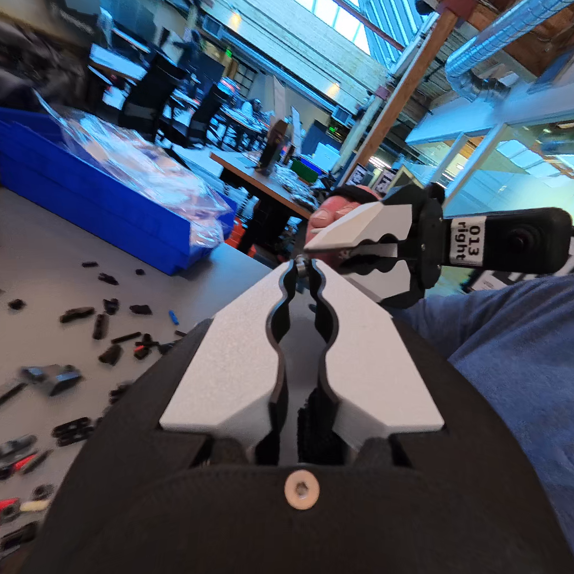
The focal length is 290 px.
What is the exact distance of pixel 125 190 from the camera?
0.40m

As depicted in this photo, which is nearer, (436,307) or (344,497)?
(344,497)

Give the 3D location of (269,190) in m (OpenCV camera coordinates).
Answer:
(-0.090, -0.527, 1.587)

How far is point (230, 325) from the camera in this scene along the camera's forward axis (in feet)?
0.30

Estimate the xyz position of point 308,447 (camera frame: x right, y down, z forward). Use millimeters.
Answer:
(24, 175, 305)

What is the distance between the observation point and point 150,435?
6.3cm

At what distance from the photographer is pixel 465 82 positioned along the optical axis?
3.60m

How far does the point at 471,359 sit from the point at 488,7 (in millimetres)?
4470

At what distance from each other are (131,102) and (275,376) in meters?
2.51

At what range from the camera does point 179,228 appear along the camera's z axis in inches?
16.11

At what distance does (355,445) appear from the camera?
0.228ft

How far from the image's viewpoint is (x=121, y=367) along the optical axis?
0.971 ft

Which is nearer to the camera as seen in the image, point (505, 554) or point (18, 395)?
point (505, 554)

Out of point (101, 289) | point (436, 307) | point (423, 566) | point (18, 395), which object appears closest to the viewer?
point (423, 566)

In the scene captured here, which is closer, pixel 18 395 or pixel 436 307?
pixel 18 395

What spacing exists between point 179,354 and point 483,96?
520.1 cm

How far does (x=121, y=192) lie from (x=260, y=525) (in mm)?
448

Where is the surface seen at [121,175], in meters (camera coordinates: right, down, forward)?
(-0.233, -0.158, 0.424)

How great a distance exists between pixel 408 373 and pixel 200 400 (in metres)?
0.05

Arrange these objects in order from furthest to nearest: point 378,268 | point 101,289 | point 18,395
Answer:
1. point 101,289
2. point 18,395
3. point 378,268

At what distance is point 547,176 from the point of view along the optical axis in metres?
3.28

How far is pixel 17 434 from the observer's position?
217mm

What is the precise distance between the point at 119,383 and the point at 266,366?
10.17 inches
